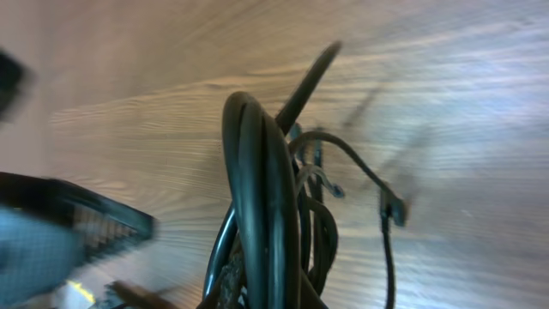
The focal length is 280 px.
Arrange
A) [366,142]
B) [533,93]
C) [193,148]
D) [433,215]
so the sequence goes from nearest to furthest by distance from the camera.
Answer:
[533,93] → [433,215] → [366,142] → [193,148]

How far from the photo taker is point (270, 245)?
6.6 centimetres

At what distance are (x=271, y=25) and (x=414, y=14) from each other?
0.501 ft

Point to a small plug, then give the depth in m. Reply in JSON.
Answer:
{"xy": [394, 209], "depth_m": 0.244}

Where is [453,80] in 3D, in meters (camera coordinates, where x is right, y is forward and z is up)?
(0.143, 0.217, 0.057)

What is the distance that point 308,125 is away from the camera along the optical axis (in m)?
0.29

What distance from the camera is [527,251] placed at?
0.632ft

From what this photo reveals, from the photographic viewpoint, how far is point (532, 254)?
19.1 cm

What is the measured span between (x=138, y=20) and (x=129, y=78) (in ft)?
0.34

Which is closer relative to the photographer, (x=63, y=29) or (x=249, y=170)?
(x=249, y=170)

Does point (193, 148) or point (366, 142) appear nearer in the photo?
point (366, 142)

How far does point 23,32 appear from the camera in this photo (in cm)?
76.3

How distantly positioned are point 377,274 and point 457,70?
0.608 feet

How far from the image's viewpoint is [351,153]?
0.27 m

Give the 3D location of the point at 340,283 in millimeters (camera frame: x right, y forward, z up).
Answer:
(68, 274, -129)

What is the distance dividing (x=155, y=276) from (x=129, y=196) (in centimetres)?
15.4

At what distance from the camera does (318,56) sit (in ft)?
0.94

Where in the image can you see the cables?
(262, 189)

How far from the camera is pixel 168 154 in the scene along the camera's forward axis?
1.451 feet
